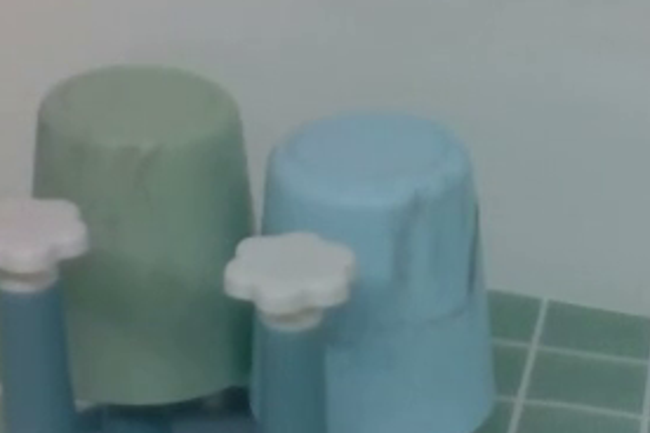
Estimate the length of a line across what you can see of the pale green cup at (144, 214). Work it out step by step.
Actual size ≈ 8.4 cm
Edge pixels: (127, 67), (167, 404)
Apparent size = √((167 - 127)² + (404 - 67)²) = 339 px
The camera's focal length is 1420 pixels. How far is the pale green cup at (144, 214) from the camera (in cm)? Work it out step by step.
Depth = focal length × actual size / apparent size = 1420 × 8.4 / 339 = 35.2 cm
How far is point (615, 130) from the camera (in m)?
0.47
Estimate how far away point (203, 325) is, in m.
0.35
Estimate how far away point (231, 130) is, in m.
0.34
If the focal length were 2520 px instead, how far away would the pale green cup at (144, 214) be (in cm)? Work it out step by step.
Depth = focal length × actual size / apparent size = 2520 × 8.4 / 339 = 62.4 cm
